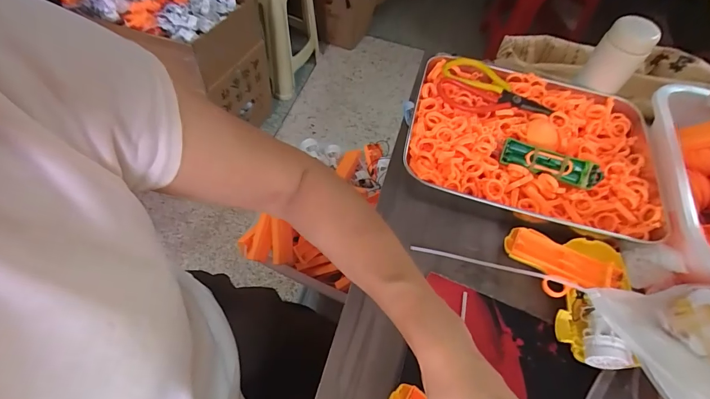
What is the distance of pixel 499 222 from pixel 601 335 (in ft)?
0.498

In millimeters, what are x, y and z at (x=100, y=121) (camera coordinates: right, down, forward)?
(-130, -40, 192)

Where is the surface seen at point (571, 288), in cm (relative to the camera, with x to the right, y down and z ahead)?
(22.5, 9.3, 39.0)

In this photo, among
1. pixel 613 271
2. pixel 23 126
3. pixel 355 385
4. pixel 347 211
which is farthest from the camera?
pixel 613 271

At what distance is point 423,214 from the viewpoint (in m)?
0.472

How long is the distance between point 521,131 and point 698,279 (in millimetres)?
240

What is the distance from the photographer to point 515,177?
1.511ft

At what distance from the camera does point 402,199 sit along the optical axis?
474 millimetres

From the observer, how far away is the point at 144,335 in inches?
9.24

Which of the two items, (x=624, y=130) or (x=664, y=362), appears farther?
(x=624, y=130)

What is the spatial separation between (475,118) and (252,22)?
0.896 meters

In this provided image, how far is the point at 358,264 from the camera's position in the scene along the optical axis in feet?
0.981

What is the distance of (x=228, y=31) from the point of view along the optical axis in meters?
1.138

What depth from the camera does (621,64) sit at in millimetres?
501

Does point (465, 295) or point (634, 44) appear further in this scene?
point (634, 44)

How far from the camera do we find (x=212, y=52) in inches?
45.64

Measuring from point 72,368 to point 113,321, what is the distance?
2.7 centimetres

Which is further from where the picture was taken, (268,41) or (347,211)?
(268,41)

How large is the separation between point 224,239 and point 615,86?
1064 mm

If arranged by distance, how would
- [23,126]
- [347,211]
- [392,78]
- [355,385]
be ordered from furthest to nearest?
[392,78], [355,385], [347,211], [23,126]

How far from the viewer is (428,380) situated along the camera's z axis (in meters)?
0.245

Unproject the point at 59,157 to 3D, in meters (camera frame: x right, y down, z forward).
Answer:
(-0.143, -0.020, 0.182)

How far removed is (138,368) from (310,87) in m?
1.539
